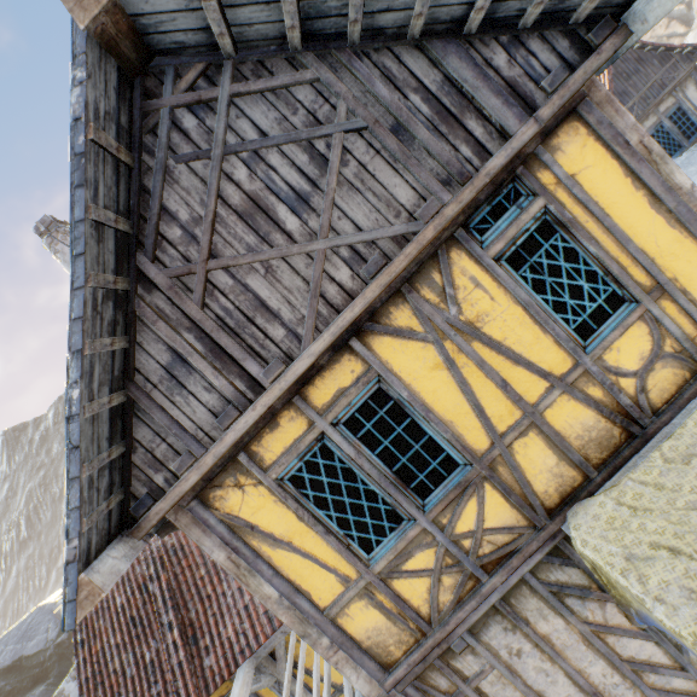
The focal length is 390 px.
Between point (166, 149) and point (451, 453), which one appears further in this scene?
point (451, 453)

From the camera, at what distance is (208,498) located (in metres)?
3.84

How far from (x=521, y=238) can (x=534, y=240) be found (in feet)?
0.43

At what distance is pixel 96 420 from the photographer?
3.01m

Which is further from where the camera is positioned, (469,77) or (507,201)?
(507,201)

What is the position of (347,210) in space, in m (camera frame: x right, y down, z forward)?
(-0.02, -1.22, 3.40)

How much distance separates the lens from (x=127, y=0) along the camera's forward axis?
2.60m

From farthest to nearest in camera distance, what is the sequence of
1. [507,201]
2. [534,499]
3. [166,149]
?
[534,499] → [507,201] → [166,149]

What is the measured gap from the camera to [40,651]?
2196 cm

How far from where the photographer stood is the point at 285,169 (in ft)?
11.0

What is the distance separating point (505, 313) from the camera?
3.80 metres

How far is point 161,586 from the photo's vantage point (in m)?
8.18

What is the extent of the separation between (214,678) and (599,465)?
749 centimetres

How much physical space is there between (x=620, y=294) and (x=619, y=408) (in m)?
1.13

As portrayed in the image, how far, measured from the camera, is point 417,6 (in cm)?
290

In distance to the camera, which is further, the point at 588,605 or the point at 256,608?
the point at 256,608

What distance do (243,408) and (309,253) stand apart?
1525 millimetres

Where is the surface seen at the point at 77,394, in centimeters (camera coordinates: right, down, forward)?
(-199, 34, 278)

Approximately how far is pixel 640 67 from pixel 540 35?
15.3 metres

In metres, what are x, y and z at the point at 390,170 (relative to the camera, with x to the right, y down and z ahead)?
(0.37, -1.56, 3.39)

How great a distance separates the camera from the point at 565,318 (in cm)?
383

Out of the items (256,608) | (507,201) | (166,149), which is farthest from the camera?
(256,608)

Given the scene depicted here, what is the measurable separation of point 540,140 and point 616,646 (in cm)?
518
